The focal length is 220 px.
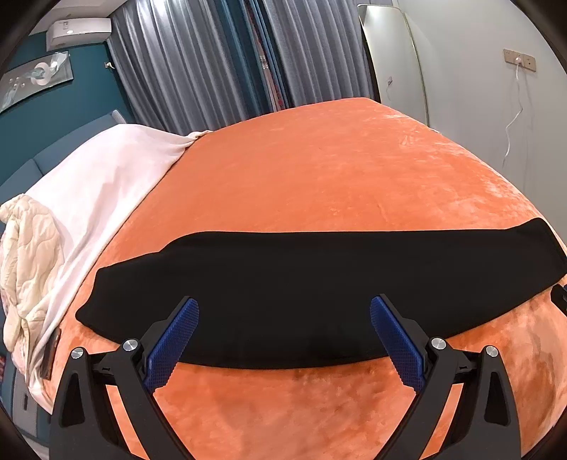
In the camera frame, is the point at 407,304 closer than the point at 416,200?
Yes

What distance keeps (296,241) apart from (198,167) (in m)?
0.680

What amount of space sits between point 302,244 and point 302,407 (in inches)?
8.63

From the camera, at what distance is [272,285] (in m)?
0.279

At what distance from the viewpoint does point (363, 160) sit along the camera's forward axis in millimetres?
501

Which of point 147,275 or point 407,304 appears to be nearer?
point 407,304

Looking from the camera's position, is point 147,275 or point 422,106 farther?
point 422,106

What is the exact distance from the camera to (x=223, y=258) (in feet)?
1.106

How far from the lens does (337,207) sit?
0.387 metres

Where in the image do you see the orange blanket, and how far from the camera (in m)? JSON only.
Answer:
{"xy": [319, 170], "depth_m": 0.512}

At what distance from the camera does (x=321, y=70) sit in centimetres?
147.9

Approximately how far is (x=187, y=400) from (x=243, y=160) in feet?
2.265

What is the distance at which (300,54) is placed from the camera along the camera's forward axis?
54.53 inches

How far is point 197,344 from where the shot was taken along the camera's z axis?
0.768 feet

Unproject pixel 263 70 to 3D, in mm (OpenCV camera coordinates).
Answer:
(-176, -1424, 1482)

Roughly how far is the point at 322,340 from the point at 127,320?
0.311m

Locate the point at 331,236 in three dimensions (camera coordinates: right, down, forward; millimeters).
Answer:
(70, -1, 318)

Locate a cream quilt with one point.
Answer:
(25, 255)

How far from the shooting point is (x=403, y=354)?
0.072m
